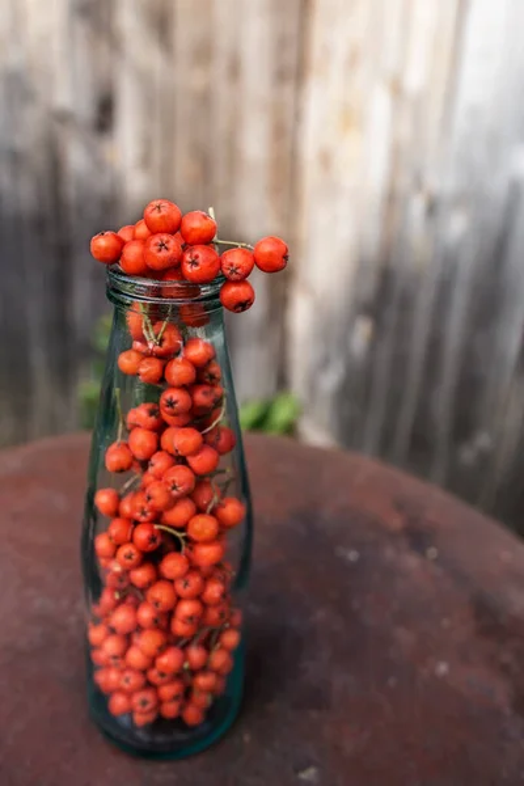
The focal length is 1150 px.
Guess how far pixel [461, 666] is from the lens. approx. 16.5 inches
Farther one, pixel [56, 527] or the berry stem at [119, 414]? pixel [56, 527]
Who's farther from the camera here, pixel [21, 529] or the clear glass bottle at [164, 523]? pixel [21, 529]
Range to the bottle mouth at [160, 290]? approx. 13.3 inches
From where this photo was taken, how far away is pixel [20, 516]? approx. 19.2 inches
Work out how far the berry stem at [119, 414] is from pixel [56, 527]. approx. 5.4 inches
